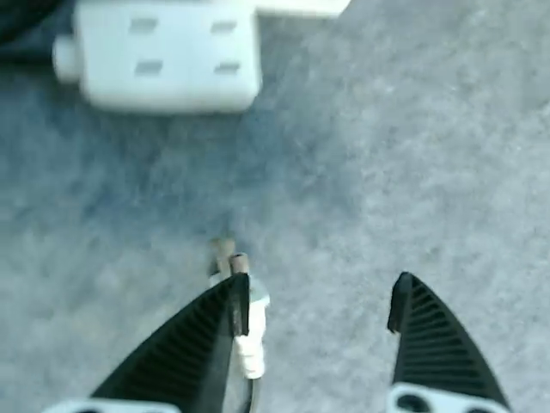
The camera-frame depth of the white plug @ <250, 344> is 14.7 cm.
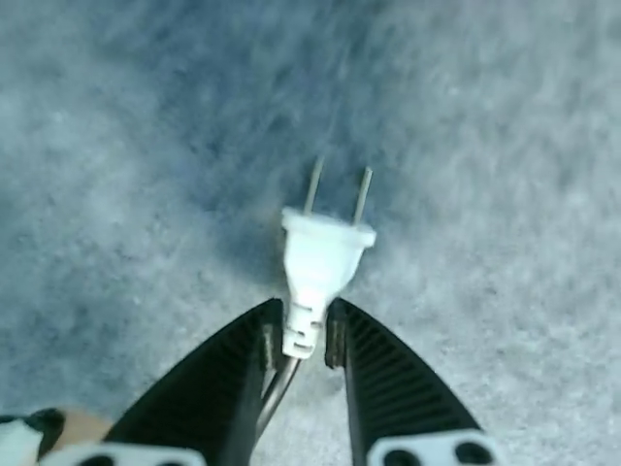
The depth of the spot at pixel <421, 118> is 12.5 cm.
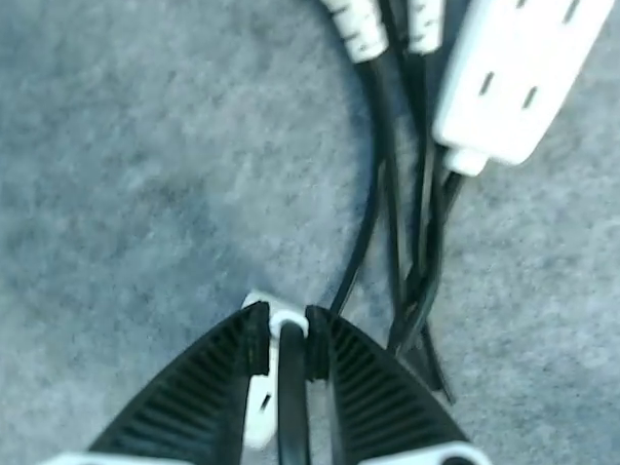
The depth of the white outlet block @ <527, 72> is 11.6 cm.
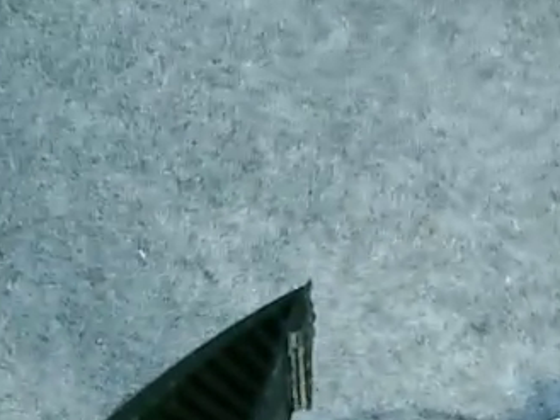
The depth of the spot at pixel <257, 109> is 24.9 cm.
